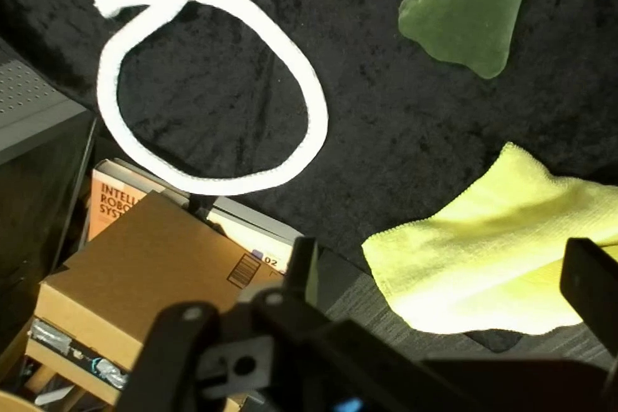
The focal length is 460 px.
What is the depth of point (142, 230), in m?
0.788
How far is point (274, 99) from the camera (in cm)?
33.4
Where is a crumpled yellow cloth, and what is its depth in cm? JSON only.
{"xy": [485, 242], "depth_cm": 28.3}
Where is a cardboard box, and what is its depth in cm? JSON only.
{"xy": [160, 256], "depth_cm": 77.2}
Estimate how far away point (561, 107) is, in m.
0.288
